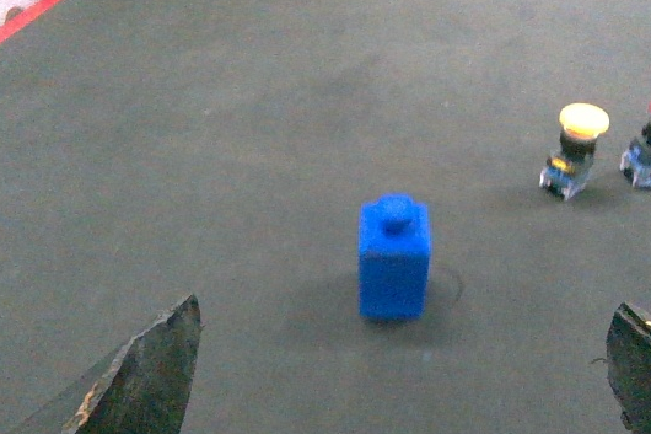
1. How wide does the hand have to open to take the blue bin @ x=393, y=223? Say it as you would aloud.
Four centimetres
